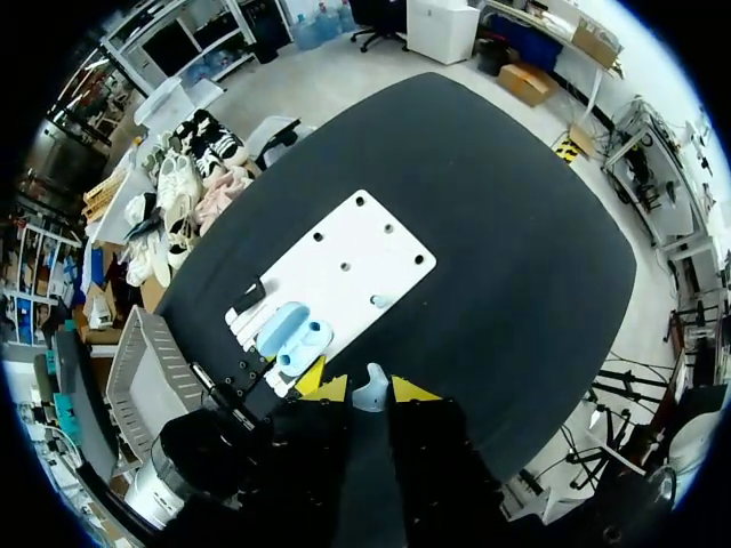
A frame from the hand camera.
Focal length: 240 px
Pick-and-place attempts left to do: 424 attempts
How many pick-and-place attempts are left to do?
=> There are 424 attempts left to do.
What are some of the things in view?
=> Table, white board with holes, earbud case, shoes, crate, office chair, water bottles
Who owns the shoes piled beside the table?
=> Can't tell from the photo.
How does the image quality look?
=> It's a wide fisheye view with dark corners, bright indoor light and slightly soft detail.
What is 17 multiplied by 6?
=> 17 multiplied by 6 is 102.
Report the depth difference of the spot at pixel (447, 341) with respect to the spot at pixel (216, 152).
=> about -31.3 centimetres
